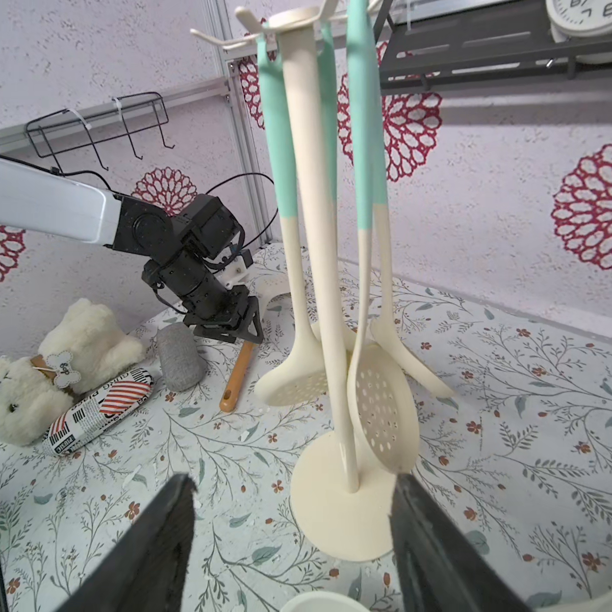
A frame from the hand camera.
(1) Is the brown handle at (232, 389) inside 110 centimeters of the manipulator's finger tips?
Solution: Yes
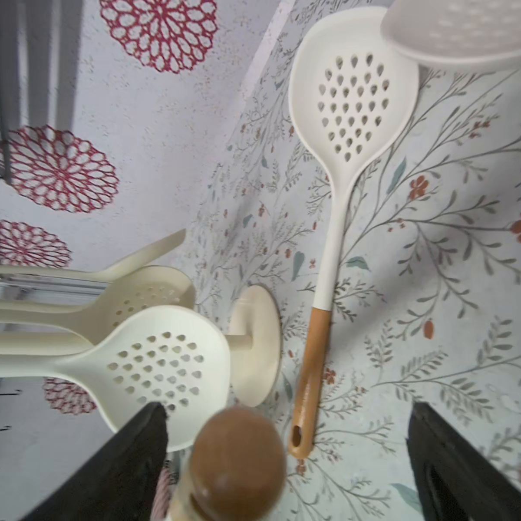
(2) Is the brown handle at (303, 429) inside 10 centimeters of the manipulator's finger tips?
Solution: No
